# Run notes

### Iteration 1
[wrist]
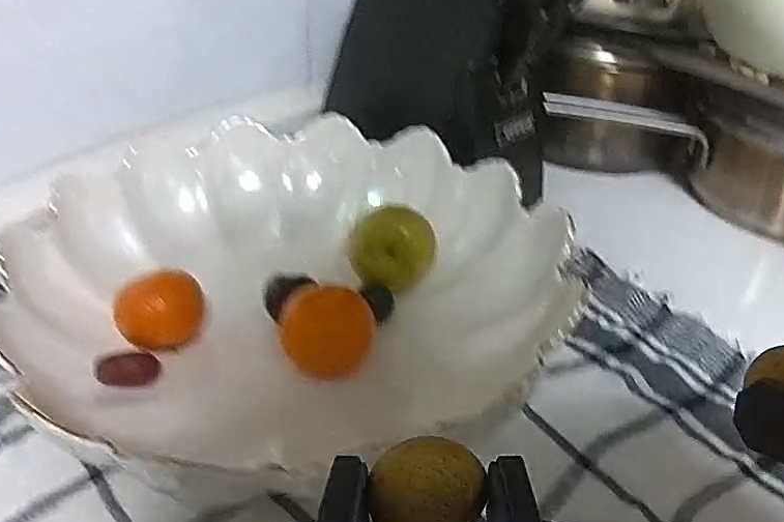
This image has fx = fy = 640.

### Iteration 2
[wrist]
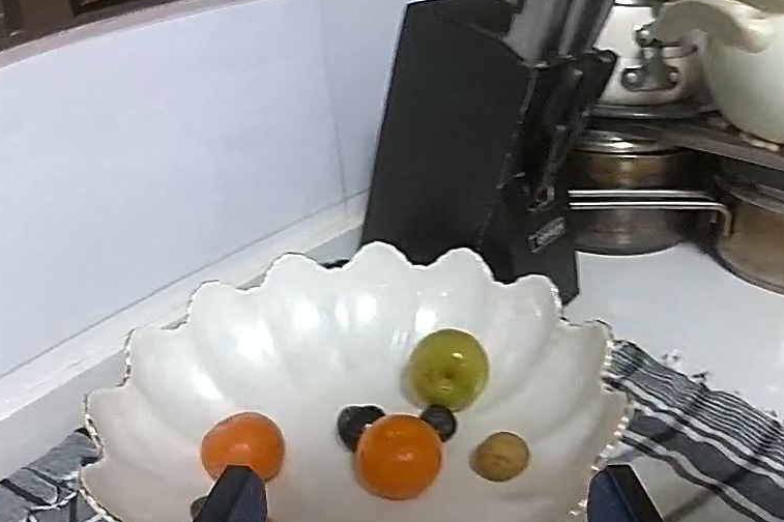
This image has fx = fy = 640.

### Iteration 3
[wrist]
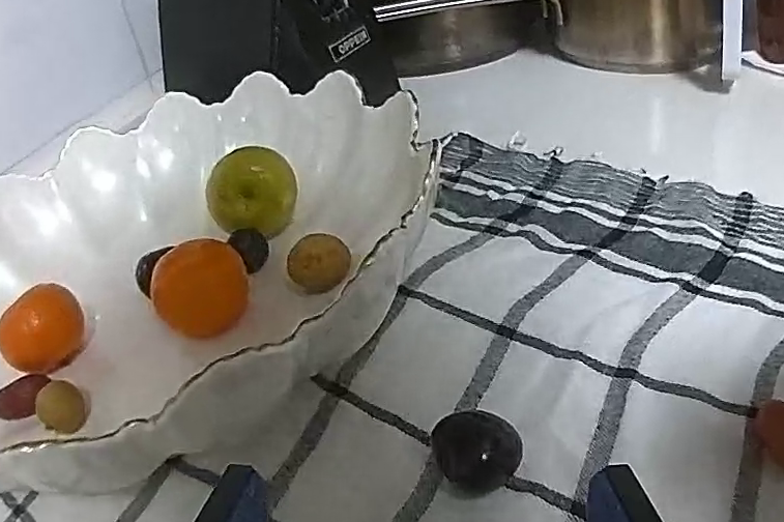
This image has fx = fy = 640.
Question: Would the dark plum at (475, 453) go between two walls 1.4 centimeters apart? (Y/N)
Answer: N

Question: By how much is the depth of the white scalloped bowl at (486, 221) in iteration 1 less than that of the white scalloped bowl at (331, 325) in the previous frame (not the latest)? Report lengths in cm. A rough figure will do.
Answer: 8

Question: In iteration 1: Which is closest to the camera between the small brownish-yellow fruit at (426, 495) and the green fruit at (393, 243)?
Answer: small brownish-yellow fruit

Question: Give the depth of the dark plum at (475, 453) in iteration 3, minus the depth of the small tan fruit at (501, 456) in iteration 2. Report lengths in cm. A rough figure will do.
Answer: -13

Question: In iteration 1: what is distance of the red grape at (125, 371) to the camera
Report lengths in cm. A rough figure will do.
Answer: 28

